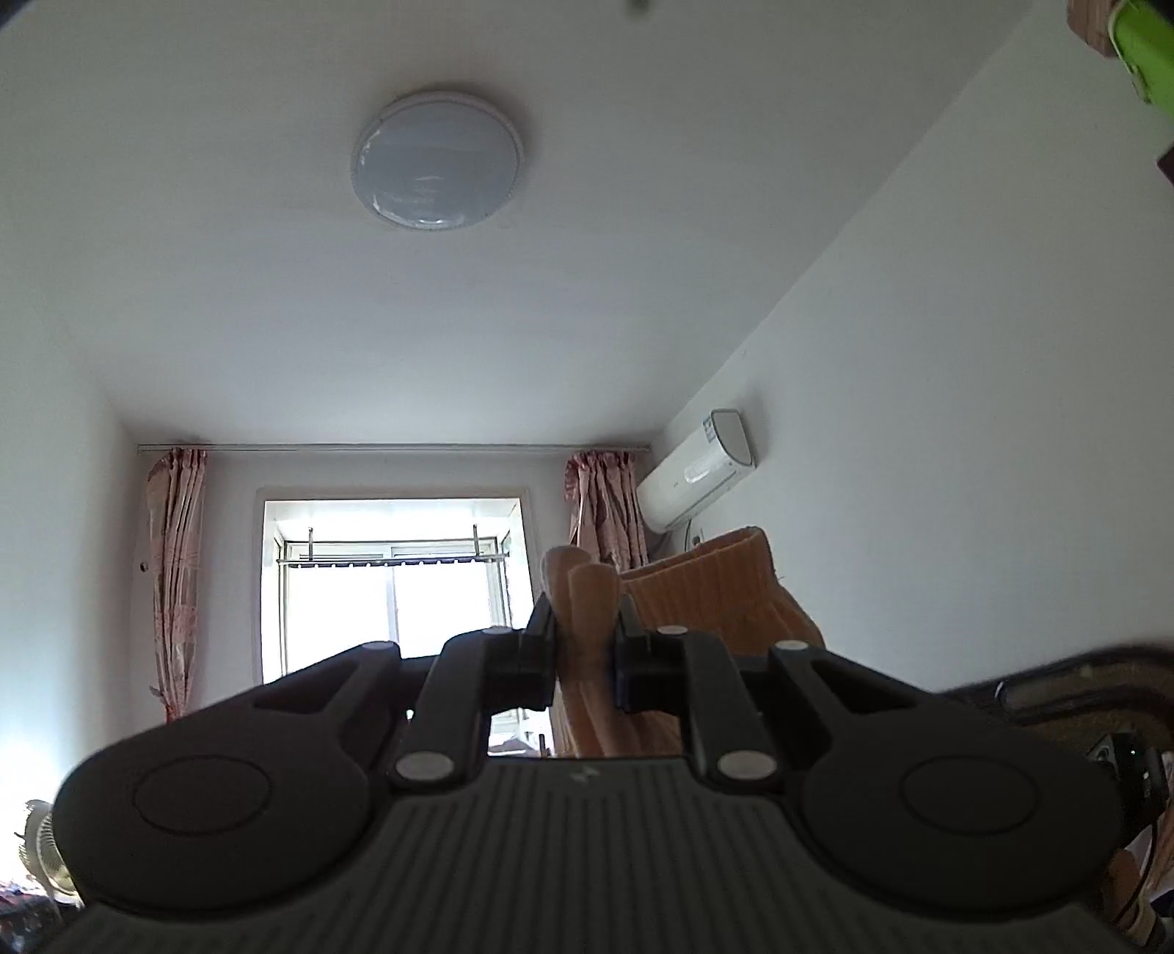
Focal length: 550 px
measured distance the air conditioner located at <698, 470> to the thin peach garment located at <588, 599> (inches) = 93.8
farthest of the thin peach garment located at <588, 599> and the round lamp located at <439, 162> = round lamp
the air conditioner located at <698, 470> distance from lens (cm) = 244.9
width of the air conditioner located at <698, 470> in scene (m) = 0.298
